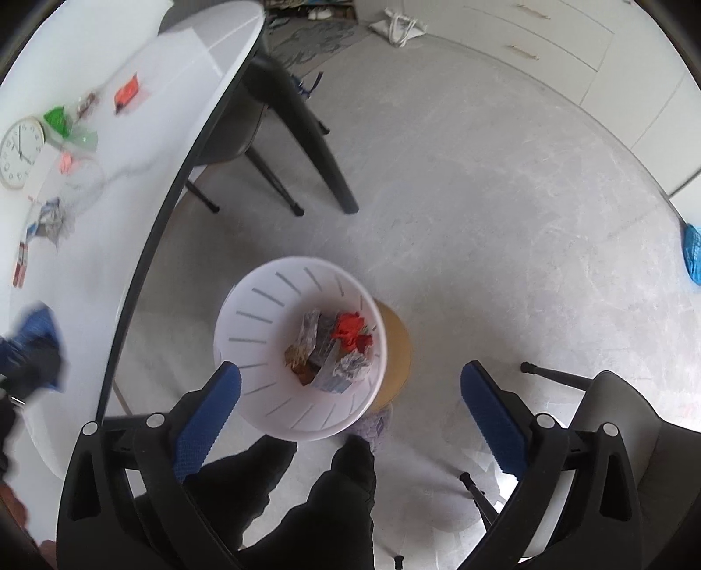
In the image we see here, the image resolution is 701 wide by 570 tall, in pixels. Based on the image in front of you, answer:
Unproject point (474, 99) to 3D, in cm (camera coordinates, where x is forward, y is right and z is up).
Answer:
(95.9, 59.5, 90.3)

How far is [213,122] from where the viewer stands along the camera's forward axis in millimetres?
179

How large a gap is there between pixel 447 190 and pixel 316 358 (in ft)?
2.46

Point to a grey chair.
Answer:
(614, 394)

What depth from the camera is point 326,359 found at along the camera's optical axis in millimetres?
535

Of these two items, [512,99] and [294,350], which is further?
[512,99]

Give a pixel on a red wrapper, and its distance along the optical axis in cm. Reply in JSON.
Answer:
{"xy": [350, 330], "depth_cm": 48.0}

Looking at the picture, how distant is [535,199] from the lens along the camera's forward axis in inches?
32.60

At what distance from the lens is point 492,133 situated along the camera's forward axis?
91.0 centimetres

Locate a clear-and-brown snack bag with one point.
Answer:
(309,346)

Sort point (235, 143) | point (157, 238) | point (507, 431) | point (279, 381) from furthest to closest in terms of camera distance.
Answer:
point (235, 143), point (279, 381), point (157, 238), point (507, 431)

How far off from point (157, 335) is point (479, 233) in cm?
140.7

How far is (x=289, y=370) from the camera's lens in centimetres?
51.8

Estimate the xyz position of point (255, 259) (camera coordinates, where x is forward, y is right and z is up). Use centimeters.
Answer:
(97.4, -35.5, 10.9)

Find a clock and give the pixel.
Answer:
(19, 151)

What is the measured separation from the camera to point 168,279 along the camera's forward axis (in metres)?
1.05

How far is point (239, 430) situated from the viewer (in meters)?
0.86

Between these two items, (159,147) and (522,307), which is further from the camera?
(522,307)

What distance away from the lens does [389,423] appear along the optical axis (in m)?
0.78

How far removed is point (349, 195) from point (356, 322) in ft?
1.63

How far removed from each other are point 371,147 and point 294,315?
79.9 cm
